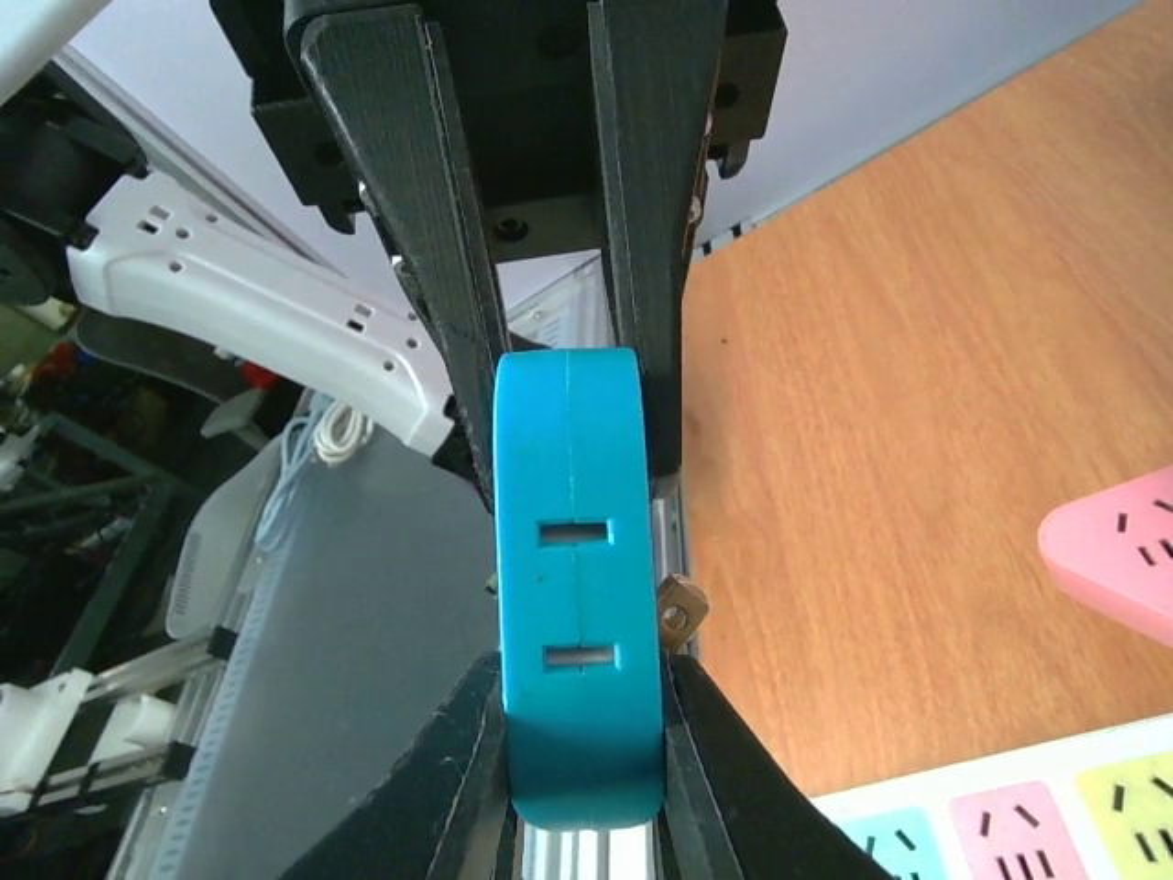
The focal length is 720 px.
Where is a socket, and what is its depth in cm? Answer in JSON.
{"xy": [1012, 833], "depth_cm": 24.3}
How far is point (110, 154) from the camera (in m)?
0.346
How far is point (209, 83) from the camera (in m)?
0.593
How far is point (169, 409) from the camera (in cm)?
386.5
